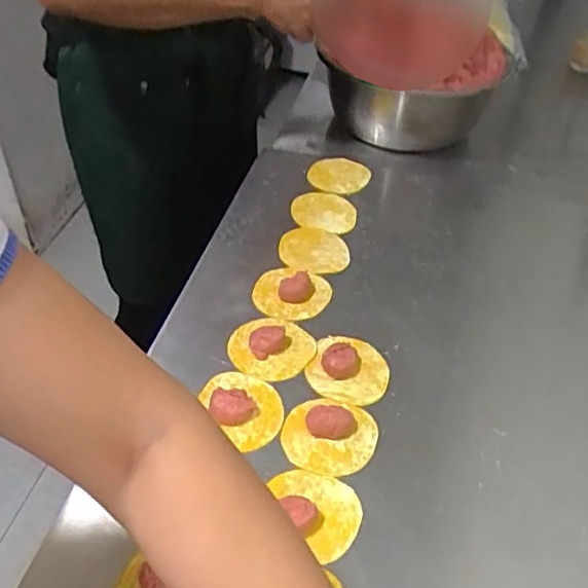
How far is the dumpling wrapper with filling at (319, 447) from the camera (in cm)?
56.0
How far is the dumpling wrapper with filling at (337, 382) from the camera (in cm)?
61.5
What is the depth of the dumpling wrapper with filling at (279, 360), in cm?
63.5
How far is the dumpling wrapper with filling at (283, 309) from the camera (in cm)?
69.3
